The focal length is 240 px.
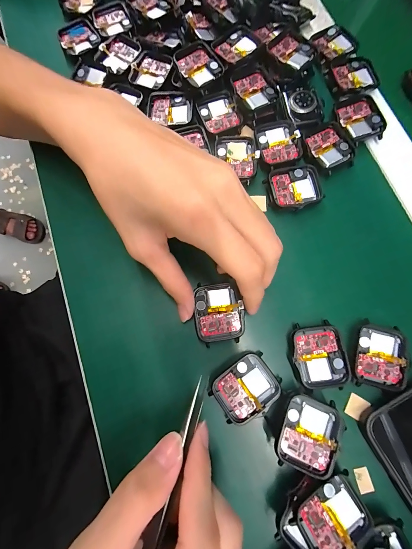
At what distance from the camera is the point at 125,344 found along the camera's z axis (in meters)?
0.203

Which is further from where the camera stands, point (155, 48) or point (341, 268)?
point (155, 48)

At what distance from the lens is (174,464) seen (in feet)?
0.418

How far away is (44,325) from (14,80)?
11.57 inches

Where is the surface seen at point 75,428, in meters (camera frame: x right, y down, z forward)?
(-0.181, 0.214, 0.332)

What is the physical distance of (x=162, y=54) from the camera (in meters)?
0.236

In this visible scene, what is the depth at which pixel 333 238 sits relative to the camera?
0.685 ft

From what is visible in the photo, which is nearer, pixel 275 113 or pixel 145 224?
pixel 145 224

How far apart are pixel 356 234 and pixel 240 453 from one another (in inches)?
8.45

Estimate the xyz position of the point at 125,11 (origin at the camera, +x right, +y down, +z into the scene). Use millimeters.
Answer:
(-85, -278, 252)

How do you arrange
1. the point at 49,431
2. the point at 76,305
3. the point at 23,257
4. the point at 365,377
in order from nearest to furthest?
the point at 365,377 → the point at 76,305 → the point at 49,431 → the point at 23,257

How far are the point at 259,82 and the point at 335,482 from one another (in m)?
0.321

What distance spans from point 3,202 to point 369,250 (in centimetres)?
139.9

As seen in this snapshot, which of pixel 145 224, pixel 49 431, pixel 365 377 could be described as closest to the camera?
pixel 145 224

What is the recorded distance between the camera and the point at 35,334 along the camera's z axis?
0.342 meters

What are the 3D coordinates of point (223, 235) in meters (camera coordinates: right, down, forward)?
(0.009, -0.020, 0.122)

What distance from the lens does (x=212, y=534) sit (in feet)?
0.366

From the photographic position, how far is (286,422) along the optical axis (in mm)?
159

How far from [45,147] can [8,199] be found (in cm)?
111.5

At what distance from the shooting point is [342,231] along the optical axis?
0.209 metres

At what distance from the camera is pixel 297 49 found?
0.742 ft

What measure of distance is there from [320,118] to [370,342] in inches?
7.86
